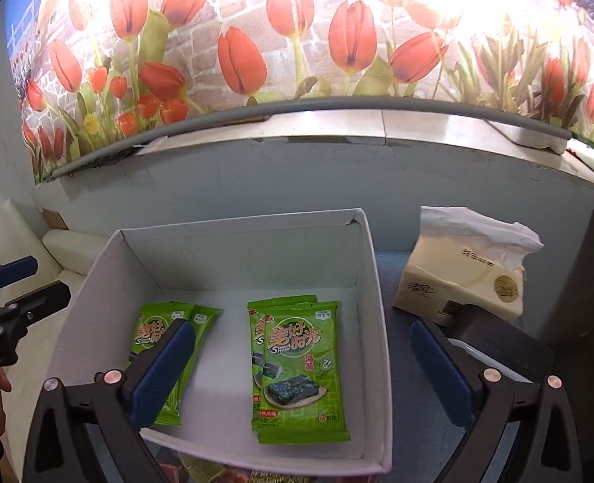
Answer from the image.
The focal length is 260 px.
Which is farther out, the spot at pixel column 383, row 55 or the tissue pack near column 469, row 262? The spot at pixel column 383, row 55 sits farther back.
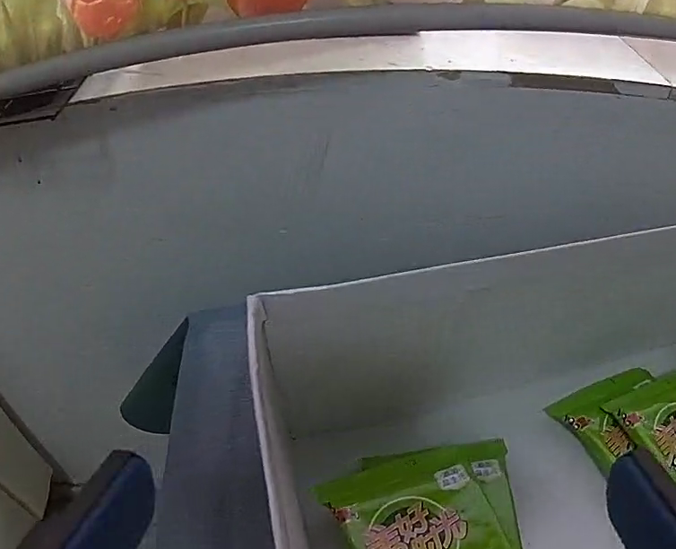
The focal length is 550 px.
Which is farther out, the spot at pixel column 151, row 187 or the spot at pixel column 39, row 392? The spot at pixel column 39, row 392 sits farther back.
